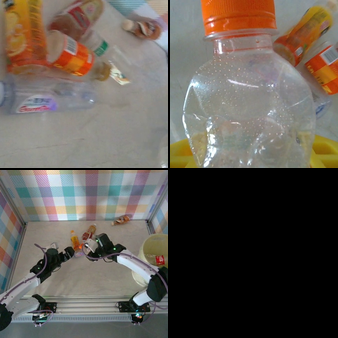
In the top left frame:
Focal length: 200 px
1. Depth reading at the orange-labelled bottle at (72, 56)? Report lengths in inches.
about 12.7 inches
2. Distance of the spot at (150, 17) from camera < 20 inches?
no
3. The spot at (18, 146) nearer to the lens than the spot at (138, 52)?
yes
